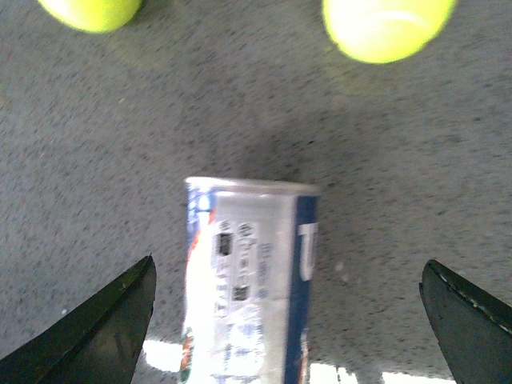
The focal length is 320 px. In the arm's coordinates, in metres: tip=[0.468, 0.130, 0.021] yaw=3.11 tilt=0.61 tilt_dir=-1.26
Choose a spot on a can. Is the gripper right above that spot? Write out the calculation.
Can: at (253, 228)
Spot straight below the gripper: (298, 247)
Error right in the image: about -0.021 m
Error up in the image: about 0.009 m
Image right, in the arm's axes = (cos(yaw), sin(yaw)) = (cos(3.11), sin(3.11)) = (-1.000, 0.032)
Image up, in the arm's axes = (-sin(yaw), cos(yaw)) = (-0.032, -1.000)
Move = error right * image right + error up * image up = -0.021 * (-1.000, 0.032) + 0.009 * (-0.032, -1.000) = (0.021, -0.010) m
Goal = tip + move = (0.468, 0.130) + (0.021, -0.010) = (0.489, 0.120) m
Distance to move = sqrt(0.021^2 + (-0.010)^2) = 0.023 m
Lined up (within 0.02 m)? 0.023 >= 0.02, so no
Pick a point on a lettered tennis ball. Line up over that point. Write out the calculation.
Lettered tennis ball: at (376, 31)
Spot straight below the gripper: (298, 247)
Error right in the image: about 0.038 m
Error up in the image: about 0.109 m
Image right, in the arm's axes = (cos(yaw), sin(yaw)) = (cos(3.11), sin(3.11)) = (-1.000, 0.032)
Image up, in the arm's axes = (-sin(yaw), cos(yaw)) = (-0.032, -1.000)
Move = error right * image right + error up * image up = 0.038 * (-1.000, 0.032) + 0.109 * (-0.032, -1.000) = (-0.041, -0.108) m
Goal = tip + move = (0.468, 0.130) + (-0.041, -0.108) = (0.427, 0.022) m
Distance to move = sqrt((-0.041)^2 + (-0.108)^2) = 0.116 m
Lined up to begin with (within 0.02 m)? 0.116 >= 0.02, so no
